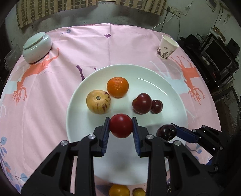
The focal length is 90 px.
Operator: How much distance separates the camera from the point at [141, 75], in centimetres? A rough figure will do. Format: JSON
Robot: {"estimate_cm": 23}
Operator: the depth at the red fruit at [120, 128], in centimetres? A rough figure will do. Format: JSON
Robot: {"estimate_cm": 10}
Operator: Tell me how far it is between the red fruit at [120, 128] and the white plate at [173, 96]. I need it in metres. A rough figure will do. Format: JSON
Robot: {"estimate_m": 0.17}
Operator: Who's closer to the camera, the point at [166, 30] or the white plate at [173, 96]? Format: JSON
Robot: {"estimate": "white plate at [173, 96]"}
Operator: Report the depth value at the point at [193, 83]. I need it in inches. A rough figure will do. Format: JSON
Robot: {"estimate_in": 11}
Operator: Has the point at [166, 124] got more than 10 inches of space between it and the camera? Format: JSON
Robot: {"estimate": false}
